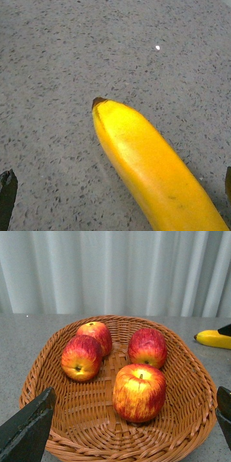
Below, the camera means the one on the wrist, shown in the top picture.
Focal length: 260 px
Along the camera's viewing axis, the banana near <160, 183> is 14.0 cm out.
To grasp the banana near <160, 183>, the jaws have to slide right.
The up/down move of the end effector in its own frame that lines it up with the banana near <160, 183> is 3.1 cm down.
